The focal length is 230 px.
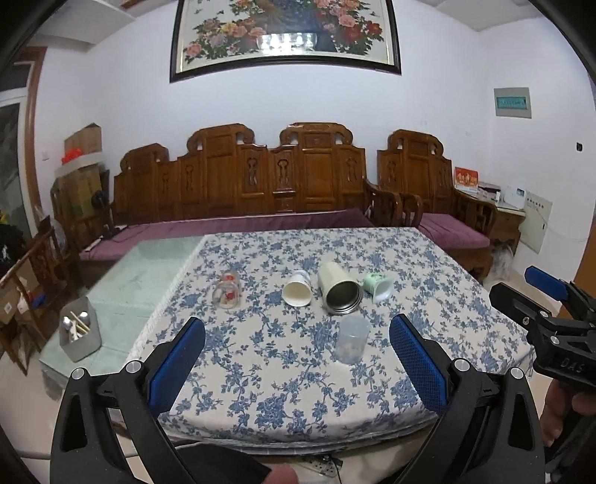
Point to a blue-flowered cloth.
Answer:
[283,376]

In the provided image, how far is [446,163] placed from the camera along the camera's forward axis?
151.4 centimetres

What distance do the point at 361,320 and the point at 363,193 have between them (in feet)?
4.466

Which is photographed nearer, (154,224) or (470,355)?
(470,355)

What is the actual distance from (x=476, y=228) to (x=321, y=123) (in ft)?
4.458

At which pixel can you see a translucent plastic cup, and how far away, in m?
[351,344], 0.366 m

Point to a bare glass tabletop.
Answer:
(149, 276)

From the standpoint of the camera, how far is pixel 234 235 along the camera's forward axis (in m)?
0.953

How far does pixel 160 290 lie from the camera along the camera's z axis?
0.608 meters

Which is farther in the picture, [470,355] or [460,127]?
[460,127]

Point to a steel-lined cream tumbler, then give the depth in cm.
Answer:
[339,292], 54.0 cm

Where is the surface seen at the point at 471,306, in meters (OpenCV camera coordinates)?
(0.484, 0.150, 0.492)

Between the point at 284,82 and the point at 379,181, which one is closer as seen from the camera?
the point at 284,82

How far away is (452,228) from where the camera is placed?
1240mm

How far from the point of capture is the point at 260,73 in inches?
50.35

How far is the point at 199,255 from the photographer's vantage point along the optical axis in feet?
2.619

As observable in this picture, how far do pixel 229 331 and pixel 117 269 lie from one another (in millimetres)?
640

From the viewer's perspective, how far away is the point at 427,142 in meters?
1.469

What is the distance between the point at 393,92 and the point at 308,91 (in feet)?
2.201

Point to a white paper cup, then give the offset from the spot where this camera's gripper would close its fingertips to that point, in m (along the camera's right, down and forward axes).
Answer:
(297, 289), offset (0.000, 0.051, 0.409)

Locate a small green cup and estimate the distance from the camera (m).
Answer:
[378,286], 0.540 m

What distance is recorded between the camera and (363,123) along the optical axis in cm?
145.5

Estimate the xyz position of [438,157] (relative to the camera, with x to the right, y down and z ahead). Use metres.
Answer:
(1.157, -0.787, 1.504)
